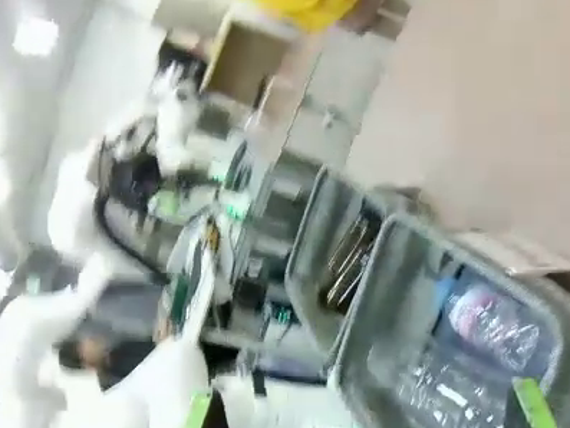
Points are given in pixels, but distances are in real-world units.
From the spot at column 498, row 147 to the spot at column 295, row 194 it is 1.83 metres.
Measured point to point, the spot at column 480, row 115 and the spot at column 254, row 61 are 2.02 metres apart.
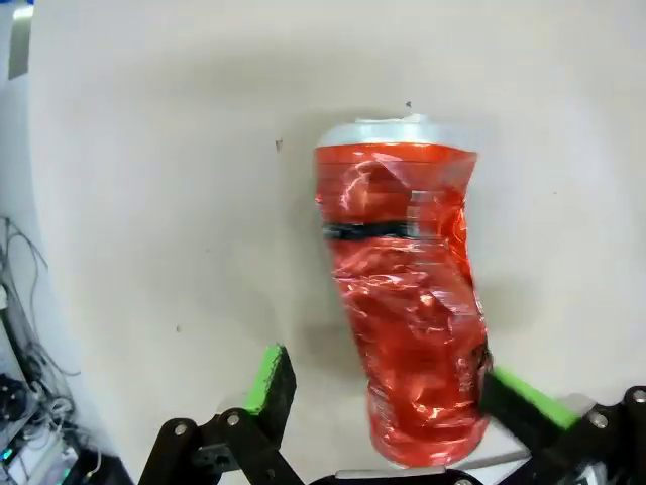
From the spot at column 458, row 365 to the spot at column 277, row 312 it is 0.08 metres.
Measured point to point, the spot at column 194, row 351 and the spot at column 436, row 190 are 0.14 metres apart.
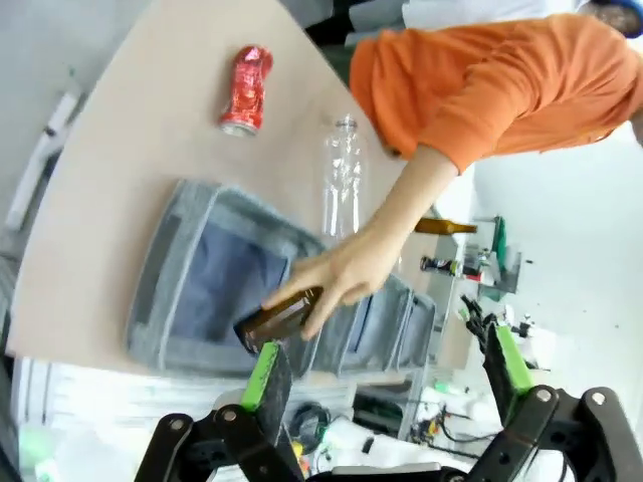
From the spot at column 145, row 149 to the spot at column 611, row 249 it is 3.89 metres.
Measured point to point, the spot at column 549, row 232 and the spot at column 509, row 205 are 0.54 metres apart.
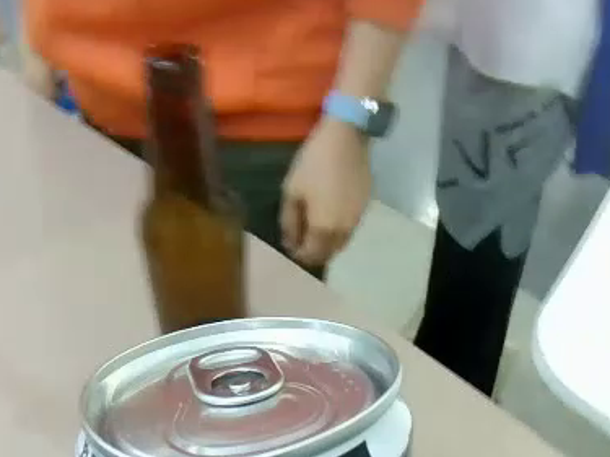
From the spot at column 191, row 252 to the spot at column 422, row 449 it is 0.17 metres.
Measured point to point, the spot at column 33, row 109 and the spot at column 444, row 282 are 0.83 metres apart.
